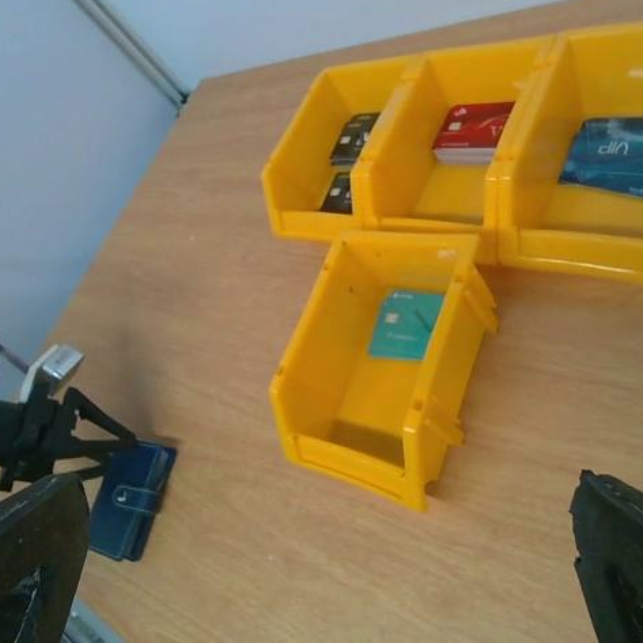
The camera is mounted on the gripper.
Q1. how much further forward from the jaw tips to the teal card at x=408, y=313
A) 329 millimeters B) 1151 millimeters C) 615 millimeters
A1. A

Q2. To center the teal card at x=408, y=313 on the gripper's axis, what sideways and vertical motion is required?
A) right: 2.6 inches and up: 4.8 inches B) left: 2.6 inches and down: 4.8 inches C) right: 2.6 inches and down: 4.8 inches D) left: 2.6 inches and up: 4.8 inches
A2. C

